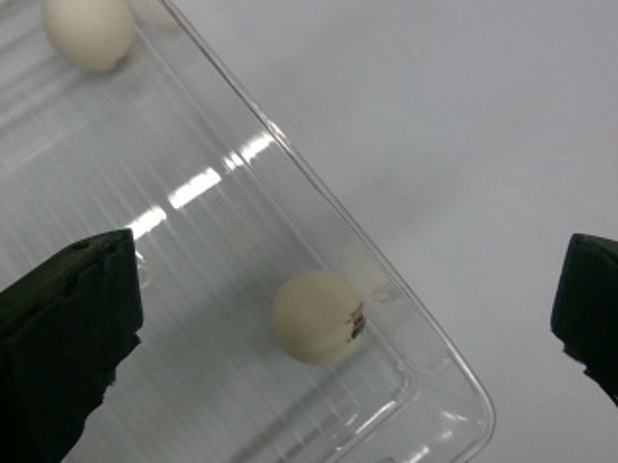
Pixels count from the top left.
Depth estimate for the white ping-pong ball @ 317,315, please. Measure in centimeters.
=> about 16.8 centimeters
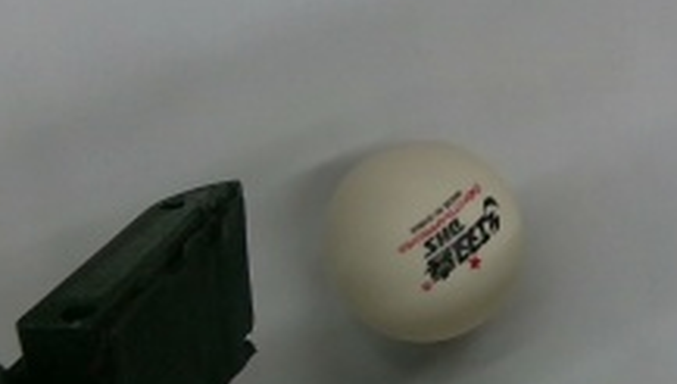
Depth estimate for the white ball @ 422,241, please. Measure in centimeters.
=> about 11.6 centimeters
